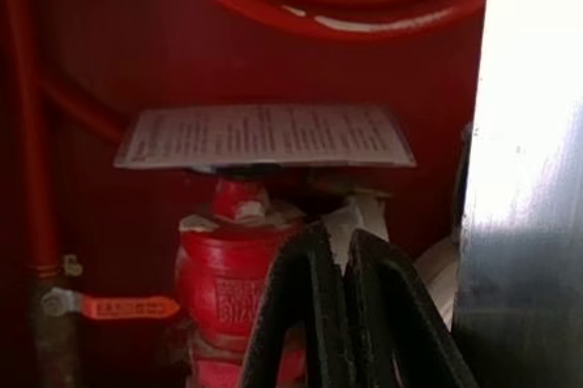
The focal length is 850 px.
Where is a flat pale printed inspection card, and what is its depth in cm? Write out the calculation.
Pixel: (266, 134)
Edges: (123, 142), (402, 134)
Apparent size = sqrt((402 - 123)**2 + (142 - 134)**2) = 279 px
Real size ~ 19.7 cm
Depth = focal length * real size / apparent size = 850 * 19.7 / 279 = 60.0 cm
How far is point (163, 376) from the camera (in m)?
0.80
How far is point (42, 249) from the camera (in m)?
0.65
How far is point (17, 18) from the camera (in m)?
0.58
